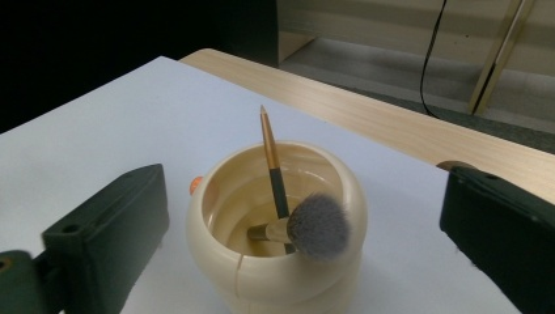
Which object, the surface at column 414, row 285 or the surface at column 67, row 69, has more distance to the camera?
The surface at column 67, row 69.
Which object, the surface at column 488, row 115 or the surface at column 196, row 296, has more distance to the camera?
The surface at column 488, row 115.
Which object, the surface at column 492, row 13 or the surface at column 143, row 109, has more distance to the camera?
The surface at column 492, row 13.
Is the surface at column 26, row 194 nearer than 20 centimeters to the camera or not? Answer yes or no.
No.
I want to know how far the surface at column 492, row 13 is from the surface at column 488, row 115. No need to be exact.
47 centimeters.
